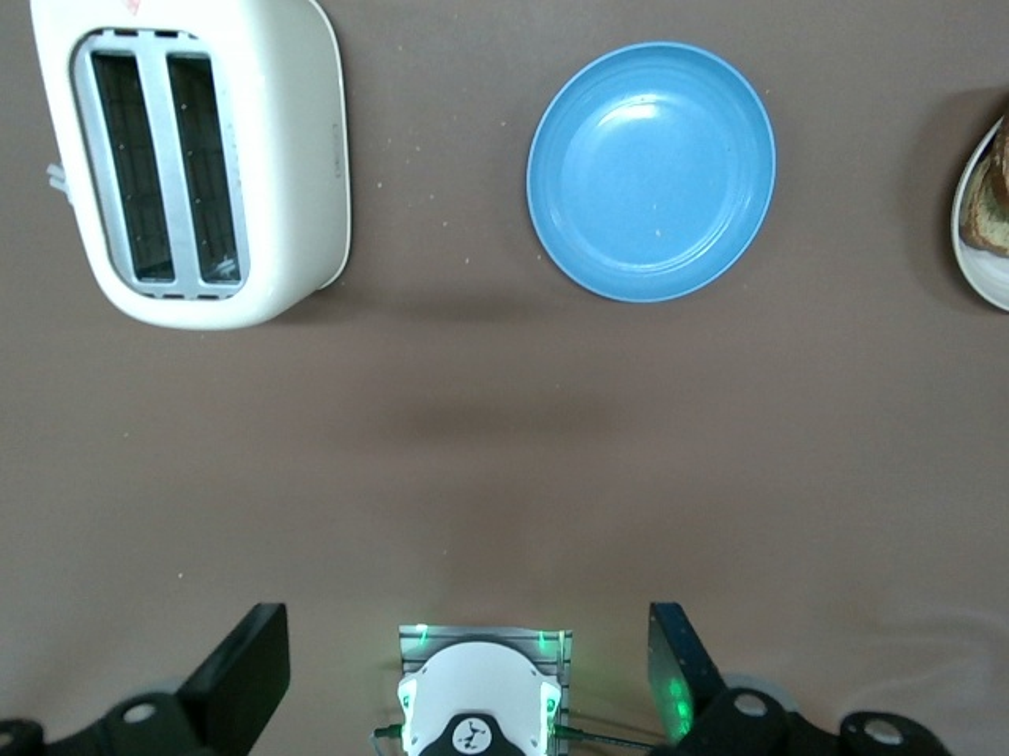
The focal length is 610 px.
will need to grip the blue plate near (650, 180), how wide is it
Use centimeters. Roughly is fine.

Roughly 20 cm

